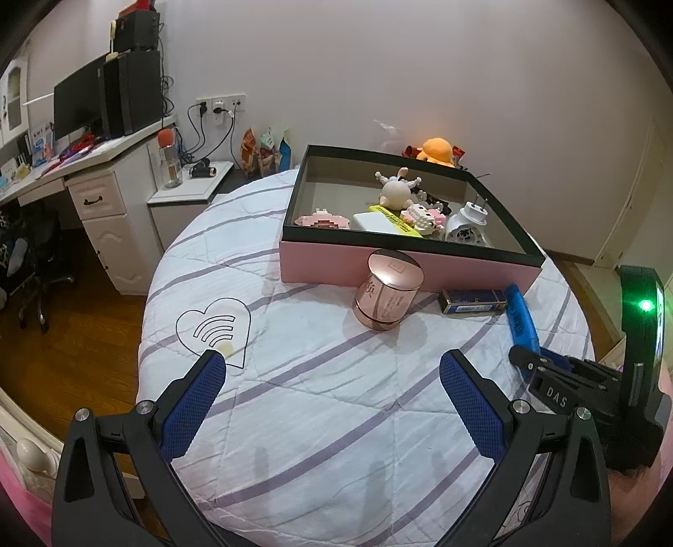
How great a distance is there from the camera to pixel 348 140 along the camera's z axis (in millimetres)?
1122

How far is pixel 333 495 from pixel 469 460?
9.6 centimetres

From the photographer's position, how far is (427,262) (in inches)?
8.60

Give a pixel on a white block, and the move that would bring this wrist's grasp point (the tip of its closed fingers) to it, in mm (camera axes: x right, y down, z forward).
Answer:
[372, 221], offset (46, -96, 146)

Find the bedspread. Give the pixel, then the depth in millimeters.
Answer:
(336,420), 149 millimeters

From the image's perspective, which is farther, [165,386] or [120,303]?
[120,303]

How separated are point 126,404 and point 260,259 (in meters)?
0.995

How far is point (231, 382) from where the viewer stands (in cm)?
16.0

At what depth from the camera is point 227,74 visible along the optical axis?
84.7 centimetres

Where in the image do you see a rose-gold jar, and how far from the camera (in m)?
(385, 294), 0.184 m

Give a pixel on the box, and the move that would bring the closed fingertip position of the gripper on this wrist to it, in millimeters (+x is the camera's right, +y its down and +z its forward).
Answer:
[319,265], offset (-9, -45, 93)

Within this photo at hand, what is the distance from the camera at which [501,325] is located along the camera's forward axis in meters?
0.220

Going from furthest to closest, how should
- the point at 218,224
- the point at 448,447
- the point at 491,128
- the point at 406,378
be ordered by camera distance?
the point at 491,128
the point at 218,224
the point at 406,378
the point at 448,447

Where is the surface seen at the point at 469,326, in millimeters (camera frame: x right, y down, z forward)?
(131, 47, 217)

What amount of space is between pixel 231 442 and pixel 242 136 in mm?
1280

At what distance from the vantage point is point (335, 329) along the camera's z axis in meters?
0.203

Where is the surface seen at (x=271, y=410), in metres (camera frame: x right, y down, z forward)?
(-0.038, 0.087, 0.150)

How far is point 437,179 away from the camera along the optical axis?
0.390 meters

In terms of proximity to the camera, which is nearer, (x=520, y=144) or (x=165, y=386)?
(x=165, y=386)

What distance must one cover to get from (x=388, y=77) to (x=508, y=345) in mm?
1198

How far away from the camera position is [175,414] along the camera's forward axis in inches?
2.49

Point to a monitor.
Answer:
(75, 105)

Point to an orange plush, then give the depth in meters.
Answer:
(437, 151), 0.990 meters
